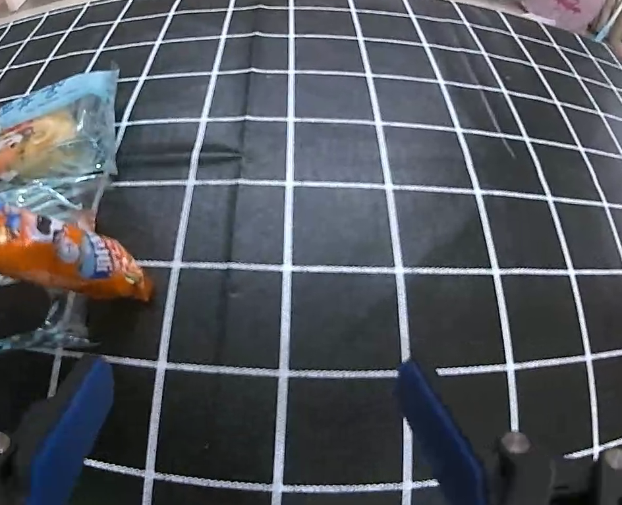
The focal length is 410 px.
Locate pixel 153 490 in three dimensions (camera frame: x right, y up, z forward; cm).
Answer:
(-5.8, -9.4, 12.9)

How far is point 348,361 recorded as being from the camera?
0.160 metres

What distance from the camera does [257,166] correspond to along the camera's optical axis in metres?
0.204

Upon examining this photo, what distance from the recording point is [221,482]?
134 millimetres

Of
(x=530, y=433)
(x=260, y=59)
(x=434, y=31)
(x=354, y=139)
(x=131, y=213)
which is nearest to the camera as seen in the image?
(x=530, y=433)

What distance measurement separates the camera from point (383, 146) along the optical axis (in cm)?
21.5

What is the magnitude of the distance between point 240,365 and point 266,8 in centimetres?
27.6

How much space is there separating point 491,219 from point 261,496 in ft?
0.554

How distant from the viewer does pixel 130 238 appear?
180mm

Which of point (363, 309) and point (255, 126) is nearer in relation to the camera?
point (363, 309)

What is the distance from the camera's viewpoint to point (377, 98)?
235 millimetres

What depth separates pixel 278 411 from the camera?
5.86 inches

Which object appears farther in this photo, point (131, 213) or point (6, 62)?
point (6, 62)

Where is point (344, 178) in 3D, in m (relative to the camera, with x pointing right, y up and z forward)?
(0.018, 0.037, 0.203)

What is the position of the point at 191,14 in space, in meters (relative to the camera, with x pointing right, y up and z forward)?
(-0.092, 0.197, 0.280)

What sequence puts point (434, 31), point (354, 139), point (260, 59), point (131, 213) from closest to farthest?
1. point (131, 213)
2. point (354, 139)
3. point (260, 59)
4. point (434, 31)

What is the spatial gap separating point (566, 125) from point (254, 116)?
0.728 feet

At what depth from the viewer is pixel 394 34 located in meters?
0.273

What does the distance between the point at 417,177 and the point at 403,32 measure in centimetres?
14.9

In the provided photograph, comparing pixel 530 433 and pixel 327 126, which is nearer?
pixel 530 433

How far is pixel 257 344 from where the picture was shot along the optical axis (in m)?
0.161

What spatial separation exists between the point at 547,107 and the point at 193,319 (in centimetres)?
27.7

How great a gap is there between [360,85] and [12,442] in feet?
0.819
